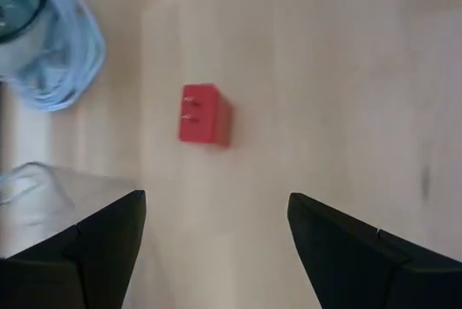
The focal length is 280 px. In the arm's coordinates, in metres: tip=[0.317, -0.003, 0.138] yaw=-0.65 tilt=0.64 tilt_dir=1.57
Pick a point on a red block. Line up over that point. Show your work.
Red block: at (207, 111)
Spot straight below the gripper: (273, 199)
Offset right in the image ≈ -0.037 m
Offset up in the image ≈ 0.067 m
Image right, in the arm's axes = (cos(yaw), sin(yaw)) = (cos(-0.65), sin(-0.65)) = (0.796, -0.605)
Image up, in the arm's axes = (-sin(yaw), cos(yaw)) = (0.605, 0.796)
Move = offset right × image right + offset up × image up = -0.037 × (0.796, -0.605) + 0.067 × (0.605, 0.796) = (0.011, 0.076) m
Goal = tip + move = (0.317, -0.003) + (0.011, 0.076) = (0.328, 0.073) m
Distance to move = √(0.011² + 0.076²) = 0.077 m
Lined up already (within 0.02 m)? 0.077 ≥ 0.02, so no
